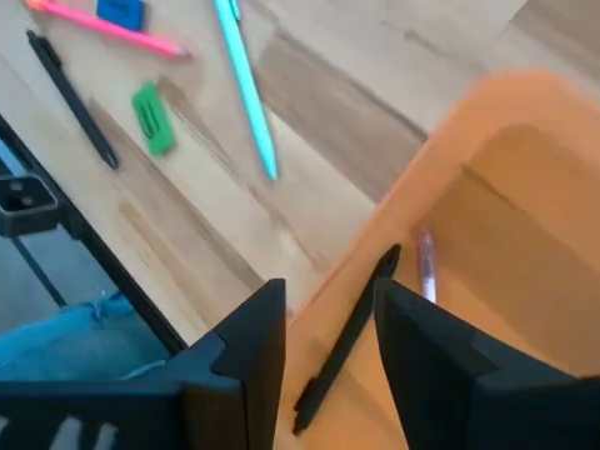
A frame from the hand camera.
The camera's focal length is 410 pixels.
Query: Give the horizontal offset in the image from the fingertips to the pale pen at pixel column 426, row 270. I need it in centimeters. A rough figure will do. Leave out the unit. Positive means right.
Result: 5
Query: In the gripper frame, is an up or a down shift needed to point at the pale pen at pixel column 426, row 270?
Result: down
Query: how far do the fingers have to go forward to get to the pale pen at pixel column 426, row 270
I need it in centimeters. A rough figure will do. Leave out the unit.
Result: 9
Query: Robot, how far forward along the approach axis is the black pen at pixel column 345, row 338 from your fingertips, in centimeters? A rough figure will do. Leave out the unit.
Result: 10
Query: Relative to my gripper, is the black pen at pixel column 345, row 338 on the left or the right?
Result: right
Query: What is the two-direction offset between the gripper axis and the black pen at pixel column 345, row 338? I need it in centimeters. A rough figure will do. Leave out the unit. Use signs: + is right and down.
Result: (2, 9)
